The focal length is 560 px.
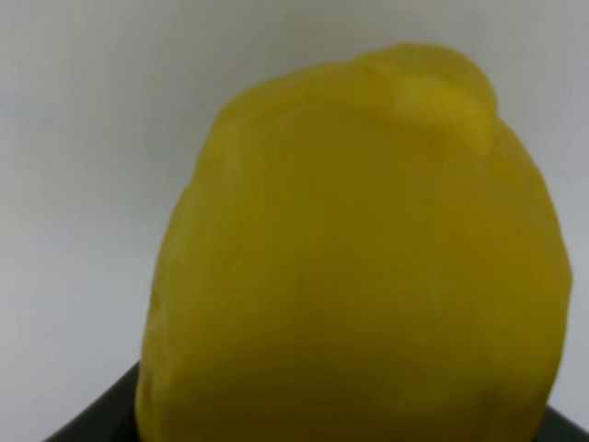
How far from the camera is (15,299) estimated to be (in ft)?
0.529

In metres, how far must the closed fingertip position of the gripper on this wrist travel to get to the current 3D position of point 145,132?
0.066

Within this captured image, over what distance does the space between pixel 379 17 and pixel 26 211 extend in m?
0.099

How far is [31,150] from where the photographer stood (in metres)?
0.135

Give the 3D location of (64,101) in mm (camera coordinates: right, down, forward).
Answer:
(-53, -28, 128)

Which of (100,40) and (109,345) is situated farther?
(109,345)

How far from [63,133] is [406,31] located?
82 mm

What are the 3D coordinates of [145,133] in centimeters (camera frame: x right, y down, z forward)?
(-3.6, -2.2, 13.3)

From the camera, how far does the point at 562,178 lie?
14.2 centimetres

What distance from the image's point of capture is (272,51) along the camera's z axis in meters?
0.122

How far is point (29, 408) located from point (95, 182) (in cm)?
9.3

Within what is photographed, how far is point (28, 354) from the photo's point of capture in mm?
173

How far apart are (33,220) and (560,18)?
0.134 meters

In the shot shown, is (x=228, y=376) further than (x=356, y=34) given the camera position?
No

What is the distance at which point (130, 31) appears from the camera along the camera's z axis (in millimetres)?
119

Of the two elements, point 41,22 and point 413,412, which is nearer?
point 413,412

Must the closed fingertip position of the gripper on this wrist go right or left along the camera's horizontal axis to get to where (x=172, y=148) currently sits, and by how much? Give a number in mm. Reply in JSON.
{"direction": "left", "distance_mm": 34}

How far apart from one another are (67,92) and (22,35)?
0.047ft

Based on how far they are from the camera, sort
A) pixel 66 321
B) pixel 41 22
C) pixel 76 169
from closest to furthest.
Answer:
pixel 41 22
pixel 76 169
pixel 66 321

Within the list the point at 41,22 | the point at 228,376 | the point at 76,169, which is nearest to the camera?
the point at 228,376

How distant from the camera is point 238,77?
0.410ft

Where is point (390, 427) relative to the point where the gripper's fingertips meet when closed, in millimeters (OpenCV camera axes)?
(9, -3, -49)

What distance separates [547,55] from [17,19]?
0.113 metres

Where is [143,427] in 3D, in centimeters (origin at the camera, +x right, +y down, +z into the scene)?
(-2.3, 3.0, 8.4)

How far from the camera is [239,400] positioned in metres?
0.074

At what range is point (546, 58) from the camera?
123 mm

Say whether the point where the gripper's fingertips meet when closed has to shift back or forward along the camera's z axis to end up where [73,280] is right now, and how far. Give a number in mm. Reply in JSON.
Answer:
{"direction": "forward", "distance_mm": 34}
